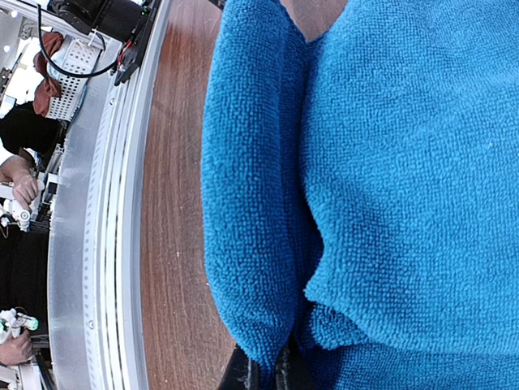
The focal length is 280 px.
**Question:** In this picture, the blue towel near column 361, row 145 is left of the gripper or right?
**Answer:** Right

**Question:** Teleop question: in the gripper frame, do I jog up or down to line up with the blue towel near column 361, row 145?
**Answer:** Up

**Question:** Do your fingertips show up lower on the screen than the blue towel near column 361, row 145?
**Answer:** Yes

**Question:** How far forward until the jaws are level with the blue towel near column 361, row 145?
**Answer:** 0.014 metres

